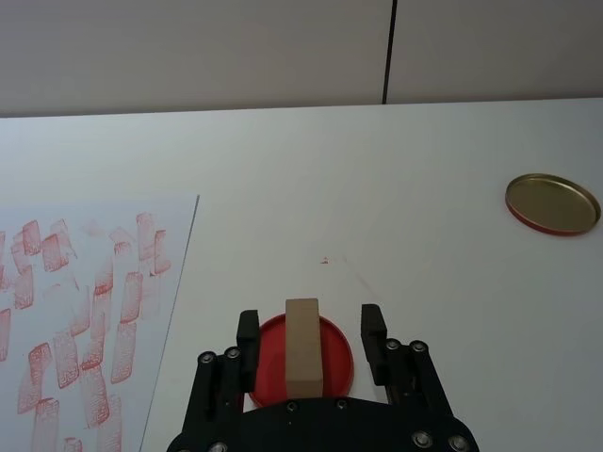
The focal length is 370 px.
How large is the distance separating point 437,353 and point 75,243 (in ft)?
0.93

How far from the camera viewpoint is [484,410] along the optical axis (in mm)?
203

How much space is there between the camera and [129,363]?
0.757ft

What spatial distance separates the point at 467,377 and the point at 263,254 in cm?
15.8

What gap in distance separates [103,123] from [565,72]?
1.634ft

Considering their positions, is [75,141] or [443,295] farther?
[75,141]

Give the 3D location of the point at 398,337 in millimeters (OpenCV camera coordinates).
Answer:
(62, 70, 234)

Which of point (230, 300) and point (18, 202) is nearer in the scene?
point (230, 300)

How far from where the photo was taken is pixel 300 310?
192 mm

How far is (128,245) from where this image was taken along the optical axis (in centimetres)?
29.5

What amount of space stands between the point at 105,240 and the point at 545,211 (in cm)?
35.4

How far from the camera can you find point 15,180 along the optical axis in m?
0.35

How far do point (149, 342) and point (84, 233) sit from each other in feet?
0.41

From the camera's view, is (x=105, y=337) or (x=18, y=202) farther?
(x=18, y=202)

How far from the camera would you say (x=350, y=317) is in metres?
0.24

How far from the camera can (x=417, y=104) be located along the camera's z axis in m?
0.40

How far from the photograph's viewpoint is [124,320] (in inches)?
9.89

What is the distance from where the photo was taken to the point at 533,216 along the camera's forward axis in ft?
0.96

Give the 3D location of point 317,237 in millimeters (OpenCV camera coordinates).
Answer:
(13, 9, 292)

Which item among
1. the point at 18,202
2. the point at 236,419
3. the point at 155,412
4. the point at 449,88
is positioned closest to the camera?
the point at 236,419

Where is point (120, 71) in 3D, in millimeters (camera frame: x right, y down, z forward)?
(-193, -167, 394)

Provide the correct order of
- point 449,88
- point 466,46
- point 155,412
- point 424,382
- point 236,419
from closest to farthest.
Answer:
1. point 236,419
2. point 424,382
3. point 155,412
4. point 466,46
5. point 449,88

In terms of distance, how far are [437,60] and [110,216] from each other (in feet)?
1.15
